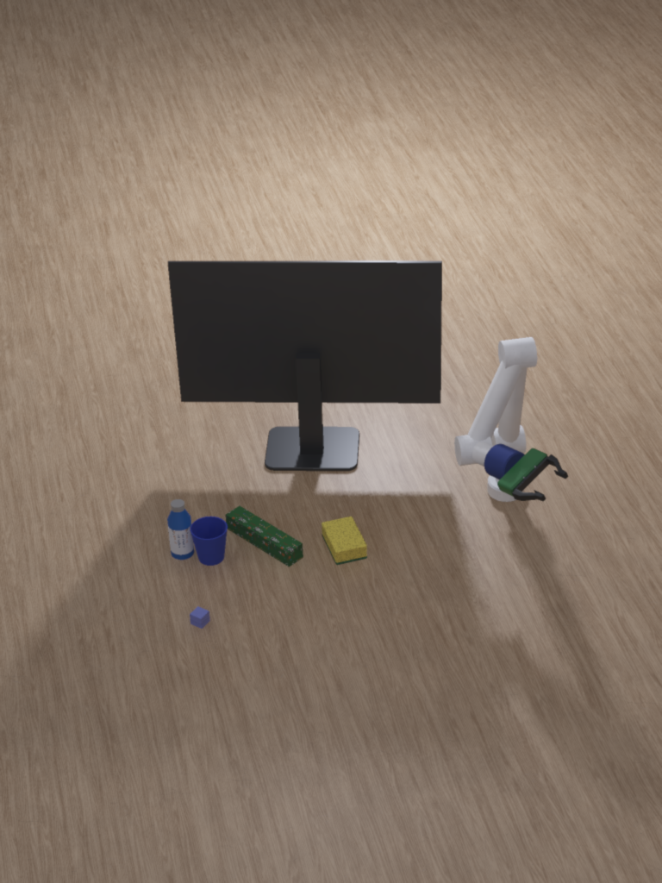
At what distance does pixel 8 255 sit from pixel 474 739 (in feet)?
7.449

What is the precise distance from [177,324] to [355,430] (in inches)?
20.75

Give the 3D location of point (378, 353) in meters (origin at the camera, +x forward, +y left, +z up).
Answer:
(3.921, -0.109, 0.202)

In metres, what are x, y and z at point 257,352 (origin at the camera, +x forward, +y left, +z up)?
(3.937, 0.169, 0.204)

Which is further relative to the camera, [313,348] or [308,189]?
[308,189]

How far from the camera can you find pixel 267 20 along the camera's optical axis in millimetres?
6243

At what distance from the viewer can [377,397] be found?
3994 mm

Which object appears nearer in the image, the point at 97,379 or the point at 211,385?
the point at 211,385

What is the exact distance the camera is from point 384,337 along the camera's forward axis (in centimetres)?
389.6

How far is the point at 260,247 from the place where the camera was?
4897mm

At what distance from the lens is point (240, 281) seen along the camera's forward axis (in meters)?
3.829

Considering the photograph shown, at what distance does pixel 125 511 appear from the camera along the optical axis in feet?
12.882

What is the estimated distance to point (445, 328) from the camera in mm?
4519

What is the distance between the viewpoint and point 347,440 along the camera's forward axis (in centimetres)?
410.9

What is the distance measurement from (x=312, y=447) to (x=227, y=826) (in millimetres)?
1143

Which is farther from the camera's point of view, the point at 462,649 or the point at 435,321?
the point at 435,321

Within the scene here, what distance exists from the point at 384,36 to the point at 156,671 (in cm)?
326.1
